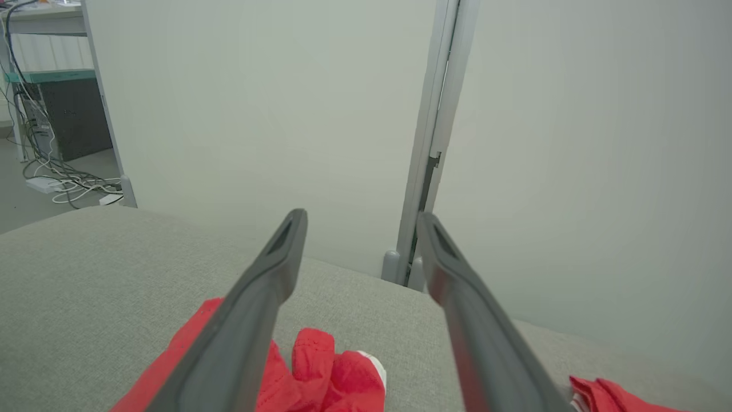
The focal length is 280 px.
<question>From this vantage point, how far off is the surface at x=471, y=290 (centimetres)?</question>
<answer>About 7.4 cm from the camera.</answer>
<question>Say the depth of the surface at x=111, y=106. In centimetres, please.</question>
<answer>About 84.5 cm from the camera.</answer>
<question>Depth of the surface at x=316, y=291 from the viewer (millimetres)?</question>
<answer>Looks like 368 mm.</answer>
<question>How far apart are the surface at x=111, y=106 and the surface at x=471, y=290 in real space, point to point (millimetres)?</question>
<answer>1168 mm</answer>
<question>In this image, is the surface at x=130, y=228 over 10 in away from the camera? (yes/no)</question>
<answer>Yes</answer>
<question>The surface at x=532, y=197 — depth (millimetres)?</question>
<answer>Maybe 521 mm.</answer>
